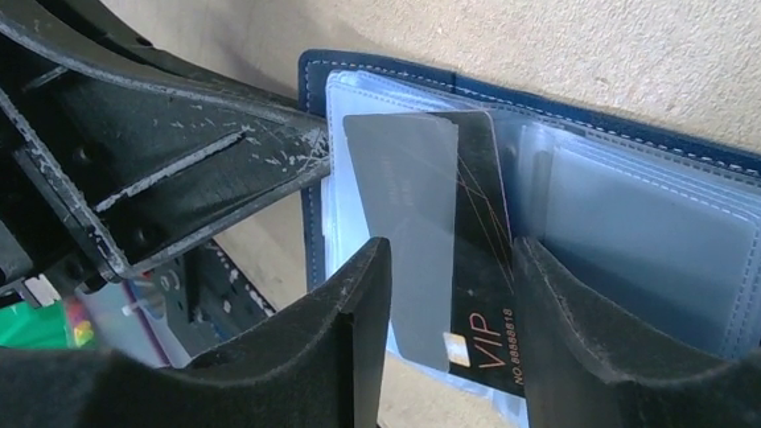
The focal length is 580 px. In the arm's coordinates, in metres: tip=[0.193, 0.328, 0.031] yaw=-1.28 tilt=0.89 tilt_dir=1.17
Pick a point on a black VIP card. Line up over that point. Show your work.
Black VIP card: pixel (420, 153)
Going straight down, the gripper lands at: (477, 235)
Error right in the image: about -0.019 m
Error up in the image: about 0.019 m
Image right, in the arm's axes = (cos(yaw), sin(yaw)) = (cos(-1.28), sin(-1.28)) = (0.287, -0.958)
Image up, in the arm's axes = (-sin(yaw), cos(yaw)) = (0.958, 0.287)
Move = error right * image right + error up * image up = -0.019 * (0.287, -0.958) + 0.019 * (0.958, 0.287) = (0.013, 0.024) m
Target = tip + move = (0.193, 0.328) + (0.013, 0.024) = (0.206, 0.352) m
Length of the move = sqrt(0.013^2 + 0.024^2) = 0.027 m
Already lined up (within 0.02 m)? 0.027 >= 0.02, so no
